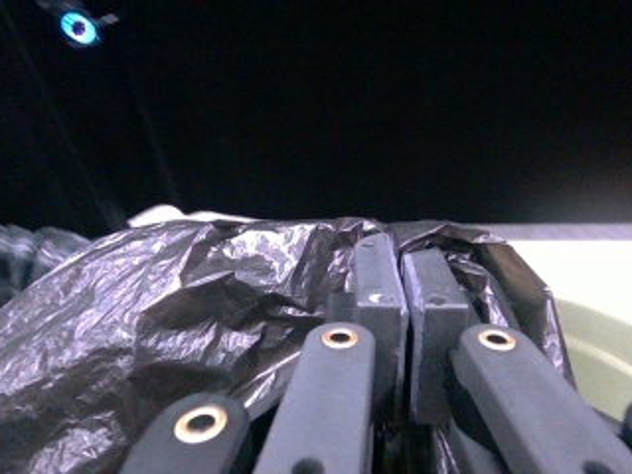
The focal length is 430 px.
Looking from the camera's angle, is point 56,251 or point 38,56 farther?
point 38,56

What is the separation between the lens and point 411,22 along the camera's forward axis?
957 millimetres

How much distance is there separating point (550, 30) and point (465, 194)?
1.469 ft

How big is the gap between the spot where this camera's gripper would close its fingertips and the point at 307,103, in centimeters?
106.8

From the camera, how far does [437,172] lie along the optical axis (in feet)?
3.822

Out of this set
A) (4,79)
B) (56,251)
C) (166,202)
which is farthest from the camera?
(166,202)

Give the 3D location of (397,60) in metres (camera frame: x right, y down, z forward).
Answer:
(0.198, -0.423, 1.012)

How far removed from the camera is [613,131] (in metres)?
1.027

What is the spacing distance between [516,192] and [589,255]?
2.303 feet

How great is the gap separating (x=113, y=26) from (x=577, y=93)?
1.137 m

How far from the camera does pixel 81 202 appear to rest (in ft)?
3.906

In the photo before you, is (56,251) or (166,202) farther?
(166,202)

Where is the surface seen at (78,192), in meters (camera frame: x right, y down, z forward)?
(-0.623, -0.117, 1.174)

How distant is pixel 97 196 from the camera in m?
1.205

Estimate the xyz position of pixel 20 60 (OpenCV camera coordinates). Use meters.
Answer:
(-0.644, -0.388, 0.985)

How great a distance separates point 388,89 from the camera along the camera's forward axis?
1.058 meters

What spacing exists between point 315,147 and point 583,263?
809mm

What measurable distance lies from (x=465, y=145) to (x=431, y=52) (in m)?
0.256

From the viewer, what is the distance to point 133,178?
1.308 metres

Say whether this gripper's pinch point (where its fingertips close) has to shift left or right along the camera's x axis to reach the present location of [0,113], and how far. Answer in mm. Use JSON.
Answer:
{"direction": "left", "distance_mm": 713}

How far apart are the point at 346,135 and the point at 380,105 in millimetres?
121

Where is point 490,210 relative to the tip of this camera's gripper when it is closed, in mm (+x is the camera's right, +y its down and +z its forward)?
(491, -86, 1096)

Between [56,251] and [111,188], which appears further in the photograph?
[111,188]

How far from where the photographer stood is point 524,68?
97.3 centimetres

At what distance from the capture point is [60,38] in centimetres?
103.2

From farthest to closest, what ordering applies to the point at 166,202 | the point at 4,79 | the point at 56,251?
the point at 166,202
the point at 4,79
the point at 56,251
